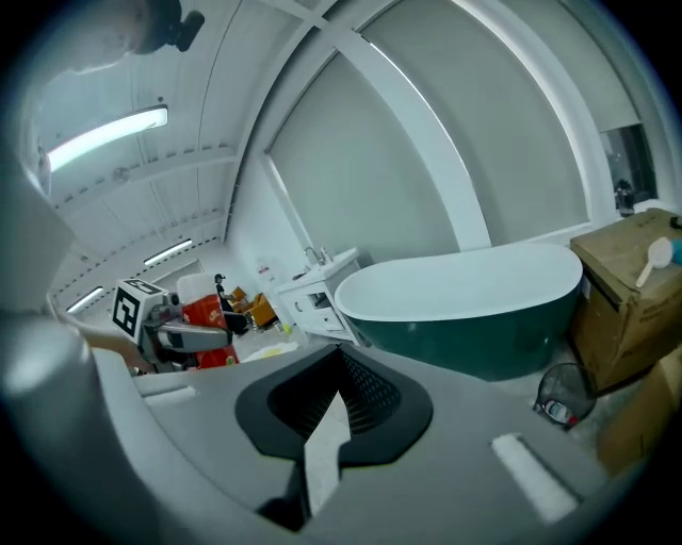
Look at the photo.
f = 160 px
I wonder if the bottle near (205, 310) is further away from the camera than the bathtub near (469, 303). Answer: no
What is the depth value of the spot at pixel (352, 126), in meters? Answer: 1.084 meters
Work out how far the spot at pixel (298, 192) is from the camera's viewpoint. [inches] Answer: 70.4 inches
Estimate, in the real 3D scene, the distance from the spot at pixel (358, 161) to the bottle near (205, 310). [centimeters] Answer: 143.3 centimeters
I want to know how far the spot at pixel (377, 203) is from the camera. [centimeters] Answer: 127.6 centimeters
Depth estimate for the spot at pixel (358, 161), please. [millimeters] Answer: 1204 millimeters
